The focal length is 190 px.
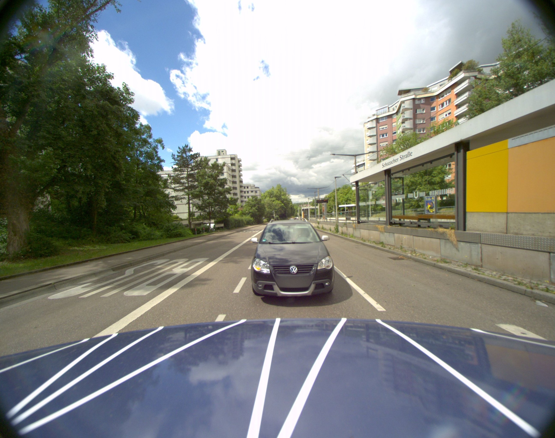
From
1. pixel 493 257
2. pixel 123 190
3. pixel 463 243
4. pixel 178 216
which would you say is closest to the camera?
pixel 493 257

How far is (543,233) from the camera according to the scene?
360 centimetres

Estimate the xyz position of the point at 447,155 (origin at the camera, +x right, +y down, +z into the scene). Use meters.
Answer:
(5.30, -2.05, 6.10)

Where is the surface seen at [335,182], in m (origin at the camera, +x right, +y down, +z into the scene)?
(4.95, -3.37, 16.96)

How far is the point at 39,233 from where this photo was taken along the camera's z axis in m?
11.5

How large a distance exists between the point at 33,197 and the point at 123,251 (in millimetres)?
3904

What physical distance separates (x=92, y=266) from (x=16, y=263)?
336cm

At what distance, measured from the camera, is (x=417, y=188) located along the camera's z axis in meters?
32.5

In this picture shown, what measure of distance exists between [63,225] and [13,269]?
10954 mm

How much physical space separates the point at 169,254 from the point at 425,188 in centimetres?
3623

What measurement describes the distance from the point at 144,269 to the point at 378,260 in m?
8.57

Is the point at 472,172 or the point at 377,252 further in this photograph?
the point at 377,252

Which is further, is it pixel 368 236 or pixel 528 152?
pixel 368 236

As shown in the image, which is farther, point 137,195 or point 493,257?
point 137,195

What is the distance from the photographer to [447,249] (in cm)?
566

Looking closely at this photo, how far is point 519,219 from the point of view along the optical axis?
396 centimetres

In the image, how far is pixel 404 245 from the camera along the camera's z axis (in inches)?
302

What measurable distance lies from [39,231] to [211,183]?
1407 cm

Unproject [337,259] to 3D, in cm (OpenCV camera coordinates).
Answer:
(228, 148, 749)

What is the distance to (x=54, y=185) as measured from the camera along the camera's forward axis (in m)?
9.31

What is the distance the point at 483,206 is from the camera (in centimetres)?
465

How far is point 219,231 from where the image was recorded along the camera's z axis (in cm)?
2565

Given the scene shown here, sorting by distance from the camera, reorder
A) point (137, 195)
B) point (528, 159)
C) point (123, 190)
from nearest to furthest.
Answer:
point (528, 159) < point (123, 190) < point (137, 195)
